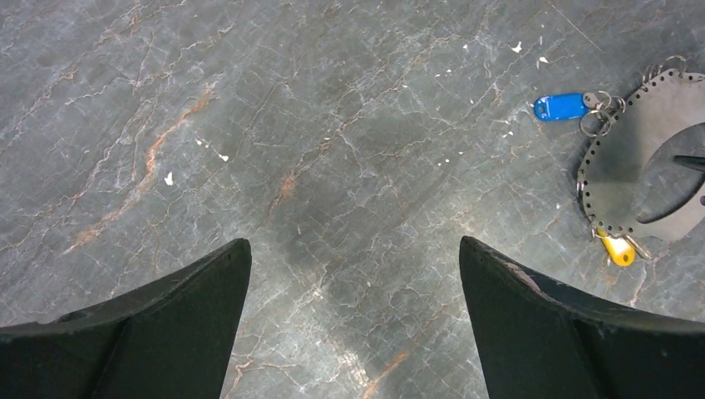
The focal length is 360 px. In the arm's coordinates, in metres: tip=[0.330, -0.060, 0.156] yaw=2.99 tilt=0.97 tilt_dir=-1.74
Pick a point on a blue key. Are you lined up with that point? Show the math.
Blue key: at (561, 107)
Where the gripper would land if lowered vertically: (352, 238)
Gap right in the image: about 0.181 m
Gap up in the image: about 0.110 m
Image right, in the arm's axes = (cos(yaw), sin(yaw)) = (cos(2.99), sin(2.99)) = (-0.989, 0.151)
Image up, in the arm's axes = (-sin(yaw), cos(yaw)) = (-0.151, -0.989)
Move = gap right * image right + gap up * image up = 0.181 * (-0.989, 0.151) + 0.110 * (-0.151, -0.989) = (-0.196, -0.081) m
Goal = tip + move = (0.330, -0.060) + (-0.196, -0.081) = (0.134, -0.141) m
Distance to move = sqrt((-0.196)^2 + (-0.081)^2) = 0.212 m
Lined up (within 0.02 m)? 0.212 >= 0.02, so no
